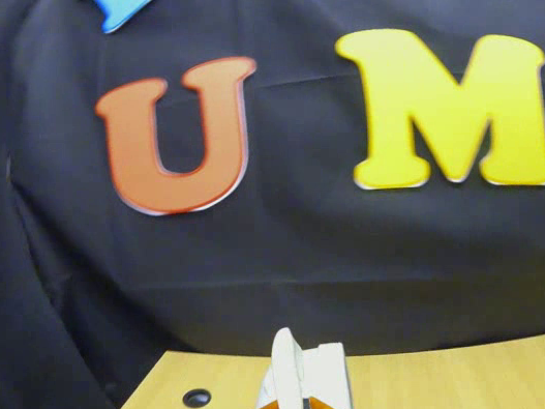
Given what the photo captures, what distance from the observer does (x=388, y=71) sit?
41.7 cm

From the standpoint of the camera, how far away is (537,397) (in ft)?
0.946

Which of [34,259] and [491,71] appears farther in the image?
[34,259]

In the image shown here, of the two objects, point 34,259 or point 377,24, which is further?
point 34,259

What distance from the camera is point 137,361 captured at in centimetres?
61.8

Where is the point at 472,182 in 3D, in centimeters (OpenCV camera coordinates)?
(29.5, -4.9, 42.7)

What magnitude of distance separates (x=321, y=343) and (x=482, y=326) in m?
0.305

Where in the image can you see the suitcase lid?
(289, 371)

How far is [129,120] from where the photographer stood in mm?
514

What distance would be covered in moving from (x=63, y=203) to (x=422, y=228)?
0.648 meters

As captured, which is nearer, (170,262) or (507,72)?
(507,72)

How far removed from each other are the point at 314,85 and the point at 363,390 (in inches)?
20.75

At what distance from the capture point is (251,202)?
505 millimetres

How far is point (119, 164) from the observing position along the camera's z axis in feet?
1.744

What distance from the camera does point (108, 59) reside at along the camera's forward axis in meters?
0.500

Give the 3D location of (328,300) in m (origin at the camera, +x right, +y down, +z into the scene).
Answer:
(0.091, 0.179, 0.511)

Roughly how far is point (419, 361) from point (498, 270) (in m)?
0.225

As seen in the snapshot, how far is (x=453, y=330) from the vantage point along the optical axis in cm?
47.7
